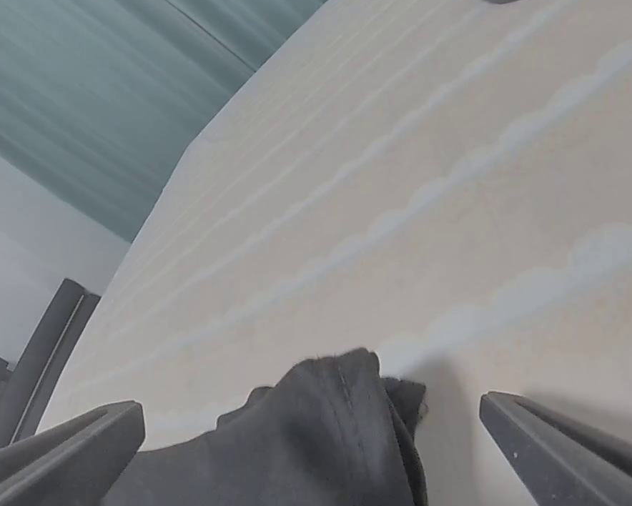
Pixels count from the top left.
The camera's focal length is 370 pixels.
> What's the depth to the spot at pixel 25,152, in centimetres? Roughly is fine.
191 centimetres.
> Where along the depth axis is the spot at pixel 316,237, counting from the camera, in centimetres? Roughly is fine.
25 centimetres.
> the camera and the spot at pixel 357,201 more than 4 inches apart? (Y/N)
Y.
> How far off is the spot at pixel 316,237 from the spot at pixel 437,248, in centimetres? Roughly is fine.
10 centimetres.
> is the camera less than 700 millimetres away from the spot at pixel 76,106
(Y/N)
N.
